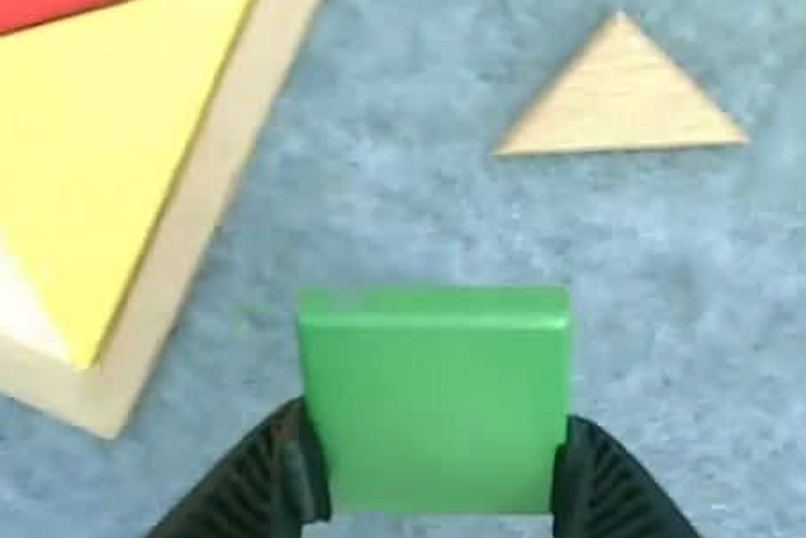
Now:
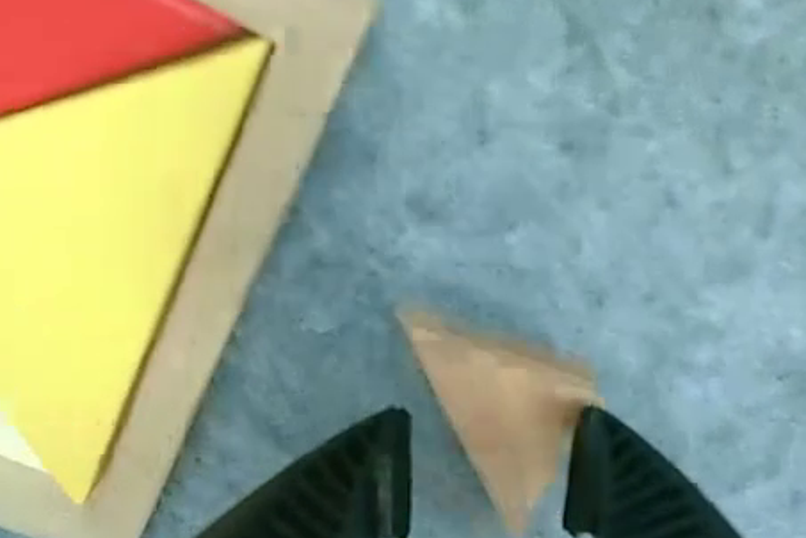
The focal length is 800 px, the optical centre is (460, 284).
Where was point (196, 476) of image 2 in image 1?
[180, 362]
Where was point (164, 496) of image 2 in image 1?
[147, 378]
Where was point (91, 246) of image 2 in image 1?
[108, 136]
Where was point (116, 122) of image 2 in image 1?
[137, 33]
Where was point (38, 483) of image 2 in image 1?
[41, 358]
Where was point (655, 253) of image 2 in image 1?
[552, 164]
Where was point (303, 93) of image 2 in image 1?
[281, 15]
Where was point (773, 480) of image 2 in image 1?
[647, 366]
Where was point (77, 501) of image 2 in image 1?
[80, 370]
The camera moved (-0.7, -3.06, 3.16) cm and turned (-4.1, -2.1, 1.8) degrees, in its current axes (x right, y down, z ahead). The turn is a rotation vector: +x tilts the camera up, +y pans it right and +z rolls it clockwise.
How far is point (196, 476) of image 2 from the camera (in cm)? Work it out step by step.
Same point in image 1: (180, 362)
Lens distortion: small
Without the rotation = (180, 362) rotated by (4.1, 2.1, -1.8) degrees = (215, 312)
Disparity in y = 312 - 476 = -164 px
Pixels from centre = 312 - 284 = 28 px
Depth = (focal length × move down - pixels from centre × move ahead) / disparity = (800 × (-3.06) - 28 × 3.16) / (-164) = (-2448 - 88.48) / (-164) = -2536.48 / (-164) = 15.5 cm
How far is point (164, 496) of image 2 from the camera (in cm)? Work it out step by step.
Same point in image 1: (147, 378)
Lens distortion: small
Without the rotation = (147, 378) rotated by (4.1, 2.1, -1.8) degrees = (184, 329)
Disparity in y = 329 - 496 = -167 px
Pixels from centre = 329 - 284 = 45 px
Depth = (focal length × move down - pixels from centre × move ahead) / disparity = (800 × (-3.06) - 45 × 3.16) / (-167) = (-2448 - 142.2) / (-167) = -2590.2 / (-167) = 15.5 cm
